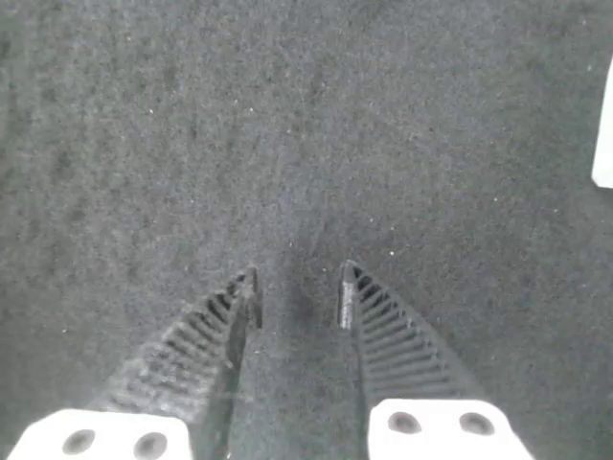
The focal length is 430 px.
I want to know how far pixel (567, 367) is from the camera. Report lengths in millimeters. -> It's roughly 132 millimeters from the lens.
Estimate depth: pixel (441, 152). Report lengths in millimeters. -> The camera is 134 millimeters from pixel (441, 152).
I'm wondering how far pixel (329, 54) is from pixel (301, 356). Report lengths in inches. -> 3.7 inches
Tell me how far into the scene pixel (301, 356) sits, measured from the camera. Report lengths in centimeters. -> Estimated at 13.6 centimeters.
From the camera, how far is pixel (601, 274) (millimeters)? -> Approximately 132 millimeters.
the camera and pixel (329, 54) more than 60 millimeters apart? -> yes
